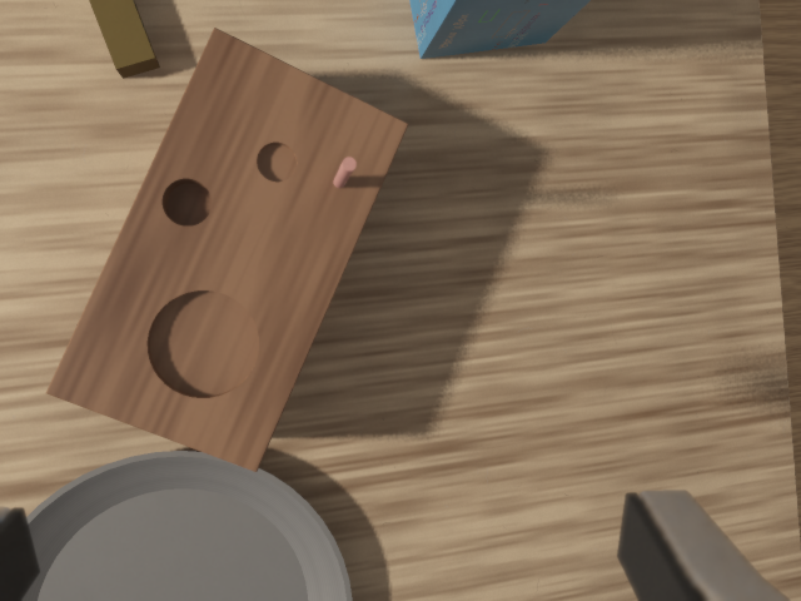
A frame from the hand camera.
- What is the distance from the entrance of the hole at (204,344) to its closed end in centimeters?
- 0.5 cm
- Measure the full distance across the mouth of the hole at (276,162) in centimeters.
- 1.5 cm
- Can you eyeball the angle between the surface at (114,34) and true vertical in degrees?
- 90 degrees
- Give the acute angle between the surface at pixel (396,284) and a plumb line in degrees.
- 90 degrees
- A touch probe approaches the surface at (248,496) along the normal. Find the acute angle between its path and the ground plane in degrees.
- 61 degrees
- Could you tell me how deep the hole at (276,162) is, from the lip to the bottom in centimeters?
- 0.4 cm
